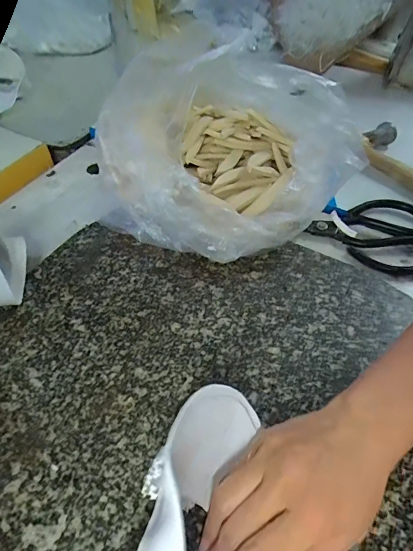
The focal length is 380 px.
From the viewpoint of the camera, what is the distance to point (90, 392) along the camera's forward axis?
0.286 metres

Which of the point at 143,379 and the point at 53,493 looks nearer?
the point at 53,493

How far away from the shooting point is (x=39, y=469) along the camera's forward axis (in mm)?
253

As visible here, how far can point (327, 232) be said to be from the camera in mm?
413

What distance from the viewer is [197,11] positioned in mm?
818

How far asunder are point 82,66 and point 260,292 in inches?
28.20

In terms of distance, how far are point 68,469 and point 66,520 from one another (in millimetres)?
29

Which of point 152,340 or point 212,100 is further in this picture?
point 212,100

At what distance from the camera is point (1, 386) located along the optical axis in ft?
0.948

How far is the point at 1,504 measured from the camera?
24.0cm

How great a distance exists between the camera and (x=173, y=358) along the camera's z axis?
305 mm

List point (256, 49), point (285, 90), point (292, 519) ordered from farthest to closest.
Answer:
point (256, 49), point (285, 90), point (292, 519)

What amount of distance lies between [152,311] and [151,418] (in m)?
0.094

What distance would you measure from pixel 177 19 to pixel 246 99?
0.652 ft

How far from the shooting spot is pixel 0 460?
256mm

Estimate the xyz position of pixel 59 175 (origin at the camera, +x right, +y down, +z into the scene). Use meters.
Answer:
(-0.193, -0.131, 0.497)

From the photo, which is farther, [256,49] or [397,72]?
[256,49]

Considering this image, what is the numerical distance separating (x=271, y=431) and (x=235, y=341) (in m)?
0.093

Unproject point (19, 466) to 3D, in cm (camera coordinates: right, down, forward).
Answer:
(-12.5, 12.8, 25.4)

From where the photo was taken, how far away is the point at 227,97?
41.0 centimetres

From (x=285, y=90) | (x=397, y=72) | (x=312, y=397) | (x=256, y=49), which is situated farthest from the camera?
(x=256, y=49)

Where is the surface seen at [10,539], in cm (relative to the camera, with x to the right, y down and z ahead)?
(-11.8, 16.0, 22.8)

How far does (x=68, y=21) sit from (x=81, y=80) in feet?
0.365
